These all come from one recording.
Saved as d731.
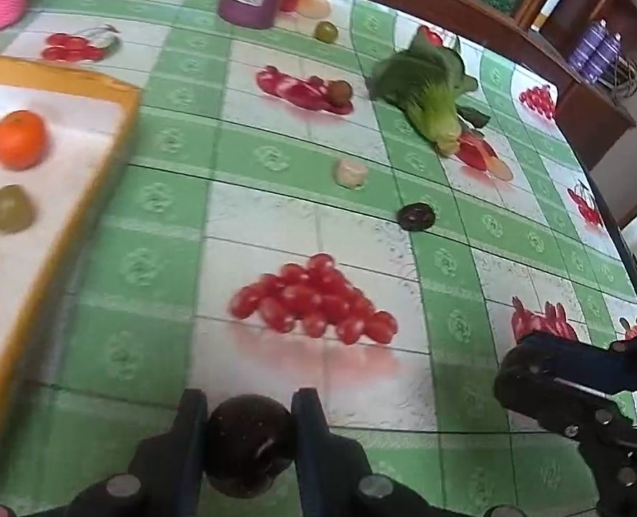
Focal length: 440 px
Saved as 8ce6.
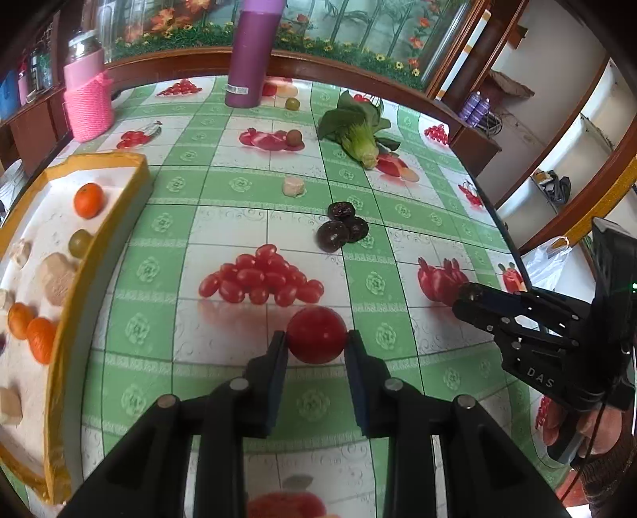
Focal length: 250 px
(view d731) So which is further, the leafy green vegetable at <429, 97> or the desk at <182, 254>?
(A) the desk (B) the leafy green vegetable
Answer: B
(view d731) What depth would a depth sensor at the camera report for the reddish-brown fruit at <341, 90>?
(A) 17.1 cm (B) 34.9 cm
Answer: B
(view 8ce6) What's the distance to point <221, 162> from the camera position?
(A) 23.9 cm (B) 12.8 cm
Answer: A
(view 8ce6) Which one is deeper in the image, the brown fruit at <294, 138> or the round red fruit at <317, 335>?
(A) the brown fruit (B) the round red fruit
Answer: A
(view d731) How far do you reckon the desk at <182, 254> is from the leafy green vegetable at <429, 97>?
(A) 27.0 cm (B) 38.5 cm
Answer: A
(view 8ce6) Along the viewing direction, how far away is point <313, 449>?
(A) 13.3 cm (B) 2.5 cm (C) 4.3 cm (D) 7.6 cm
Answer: A
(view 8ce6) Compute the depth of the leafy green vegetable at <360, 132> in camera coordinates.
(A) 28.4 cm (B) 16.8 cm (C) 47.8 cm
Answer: A
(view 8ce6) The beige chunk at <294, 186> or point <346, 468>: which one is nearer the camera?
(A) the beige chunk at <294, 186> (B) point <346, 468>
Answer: B
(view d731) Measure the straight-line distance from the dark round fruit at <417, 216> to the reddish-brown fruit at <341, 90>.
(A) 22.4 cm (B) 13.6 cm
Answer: B
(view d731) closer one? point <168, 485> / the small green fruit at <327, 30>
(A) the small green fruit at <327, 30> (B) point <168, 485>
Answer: B
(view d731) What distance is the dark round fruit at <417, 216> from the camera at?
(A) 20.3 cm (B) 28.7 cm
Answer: B
